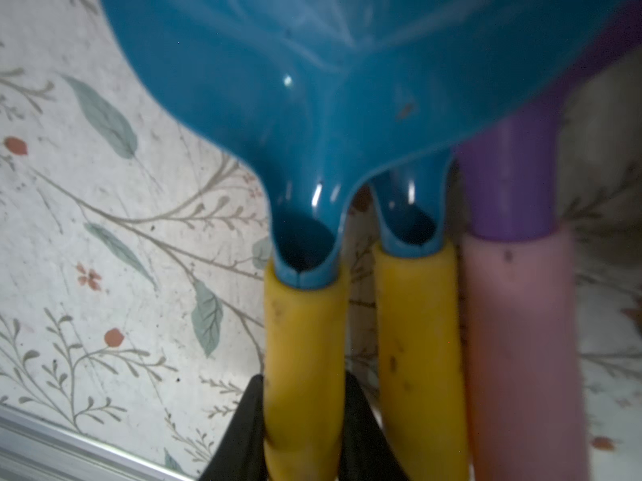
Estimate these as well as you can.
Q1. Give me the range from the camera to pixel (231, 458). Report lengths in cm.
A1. 6.1 cm

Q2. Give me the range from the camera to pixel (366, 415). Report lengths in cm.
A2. 7.5 cm

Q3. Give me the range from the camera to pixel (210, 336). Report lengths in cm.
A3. 10.5 cm

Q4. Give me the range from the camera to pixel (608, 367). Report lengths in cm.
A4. 8.7 cm

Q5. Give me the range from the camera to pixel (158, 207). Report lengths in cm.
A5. 8.8 cm

